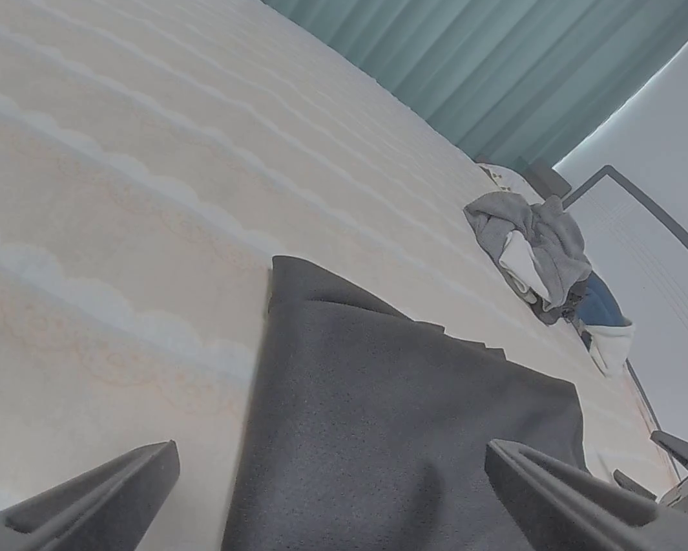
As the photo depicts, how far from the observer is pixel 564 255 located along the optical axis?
18.53 inches

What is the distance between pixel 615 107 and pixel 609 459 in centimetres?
185.2

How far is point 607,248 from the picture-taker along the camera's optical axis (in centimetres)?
110.7

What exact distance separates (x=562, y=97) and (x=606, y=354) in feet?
4.688

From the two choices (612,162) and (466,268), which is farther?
(612,162)

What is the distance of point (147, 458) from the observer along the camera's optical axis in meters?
0.072

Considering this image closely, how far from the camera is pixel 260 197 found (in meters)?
0.204

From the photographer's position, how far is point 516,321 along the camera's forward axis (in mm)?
383

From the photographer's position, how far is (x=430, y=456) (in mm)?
136

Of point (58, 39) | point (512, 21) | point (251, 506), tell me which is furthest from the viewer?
point (512, 21)

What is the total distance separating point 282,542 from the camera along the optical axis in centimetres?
8.2

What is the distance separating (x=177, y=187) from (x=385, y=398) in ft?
0.483

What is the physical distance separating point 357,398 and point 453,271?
24.0 centimetres

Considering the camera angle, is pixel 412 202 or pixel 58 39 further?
pixel 412 202

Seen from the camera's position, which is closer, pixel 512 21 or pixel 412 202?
pixel 412 202

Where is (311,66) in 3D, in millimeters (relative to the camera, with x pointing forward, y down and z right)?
(580, -399, -59)

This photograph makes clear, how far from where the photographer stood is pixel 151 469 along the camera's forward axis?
2.82 inches

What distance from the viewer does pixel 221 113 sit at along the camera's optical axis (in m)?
0.243

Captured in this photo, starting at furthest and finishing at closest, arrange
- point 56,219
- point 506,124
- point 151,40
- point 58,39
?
point 506,124 → point 151,40 → point 58,39 → point 56,219

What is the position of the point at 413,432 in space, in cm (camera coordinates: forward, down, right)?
(13.8, 6.9, 3.1)

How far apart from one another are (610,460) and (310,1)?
5.679 feet

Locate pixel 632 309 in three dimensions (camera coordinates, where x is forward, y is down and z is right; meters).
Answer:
(0.932, 0.108, 0.982)

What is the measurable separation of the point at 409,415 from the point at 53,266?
0.157 m
